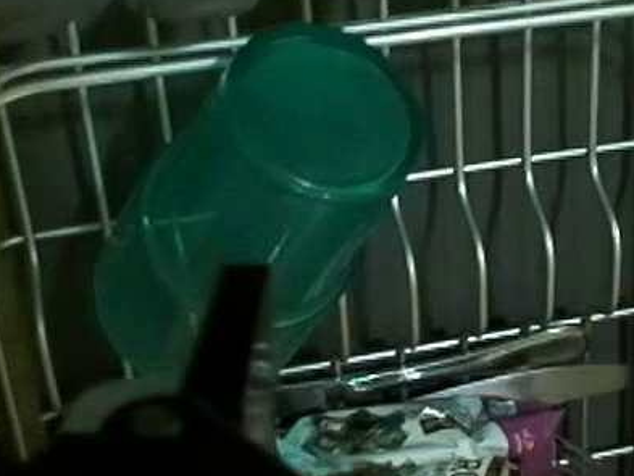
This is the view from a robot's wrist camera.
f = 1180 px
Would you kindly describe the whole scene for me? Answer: A translucent green cup is tilted in a metal wire rack, with its closed base facing up toward the camera. Below it are some long metallic items that look like cutlery, beside a crumpled, colourful wrapper with a purple part. The scene is dimly lit, and a dark gripper shows at the lower left.
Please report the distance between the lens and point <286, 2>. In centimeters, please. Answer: 48.9 cm
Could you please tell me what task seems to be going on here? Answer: A gripper seems to be reaching toward a green cup in a wire rack, either to pick it up or to place it there.
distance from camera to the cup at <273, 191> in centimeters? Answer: 36.1 cm
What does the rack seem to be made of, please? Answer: Metal wire.
